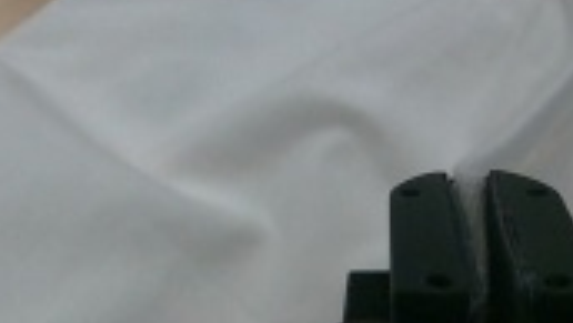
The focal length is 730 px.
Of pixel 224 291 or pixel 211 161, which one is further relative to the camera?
pixel 211 161

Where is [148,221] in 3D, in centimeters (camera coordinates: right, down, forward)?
(-3.0, 1.4, 16.9)

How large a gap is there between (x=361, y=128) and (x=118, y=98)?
69mm

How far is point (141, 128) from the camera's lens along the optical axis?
19.1cm

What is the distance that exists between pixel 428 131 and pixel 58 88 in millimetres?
105

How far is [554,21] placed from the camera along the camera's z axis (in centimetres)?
18.2

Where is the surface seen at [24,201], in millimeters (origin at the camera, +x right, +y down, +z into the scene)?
(-61, 10, 185)

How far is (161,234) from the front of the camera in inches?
6.50

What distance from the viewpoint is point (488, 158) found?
0.480 ft

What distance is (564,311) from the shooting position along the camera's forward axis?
0.071m

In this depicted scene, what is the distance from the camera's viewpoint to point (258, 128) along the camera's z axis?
0.179 meters

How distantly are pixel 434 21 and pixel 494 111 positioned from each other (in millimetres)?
35

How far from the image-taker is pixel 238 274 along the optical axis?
0.491 feet

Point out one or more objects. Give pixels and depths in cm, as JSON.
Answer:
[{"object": "cloth", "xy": [201, 91], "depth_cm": 19.6}]

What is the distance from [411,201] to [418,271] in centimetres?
1.9

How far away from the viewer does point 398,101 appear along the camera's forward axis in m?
0.175

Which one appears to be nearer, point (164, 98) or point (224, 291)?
point (224, 291)
